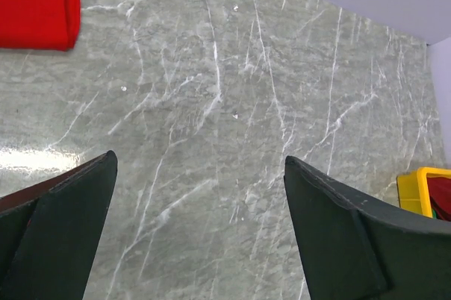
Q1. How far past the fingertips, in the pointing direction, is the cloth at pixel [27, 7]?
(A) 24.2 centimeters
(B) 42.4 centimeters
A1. A

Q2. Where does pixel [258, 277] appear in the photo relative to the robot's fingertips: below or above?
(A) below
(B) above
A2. A

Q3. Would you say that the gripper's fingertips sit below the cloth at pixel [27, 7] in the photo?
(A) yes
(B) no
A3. A

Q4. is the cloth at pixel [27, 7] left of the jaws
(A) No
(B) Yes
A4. B

